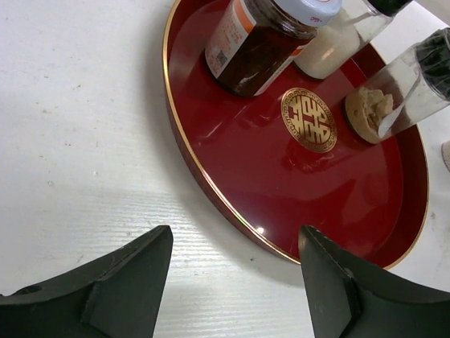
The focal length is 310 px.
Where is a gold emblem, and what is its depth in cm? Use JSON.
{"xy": [308, 117], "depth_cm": 30.2}
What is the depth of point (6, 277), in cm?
15.1
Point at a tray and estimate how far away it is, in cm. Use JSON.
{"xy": [276, 180], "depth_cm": 25.6}
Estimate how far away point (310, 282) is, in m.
0.124
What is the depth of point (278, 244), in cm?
23.7
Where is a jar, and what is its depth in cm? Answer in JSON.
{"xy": [259, 35], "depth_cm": 20.6}
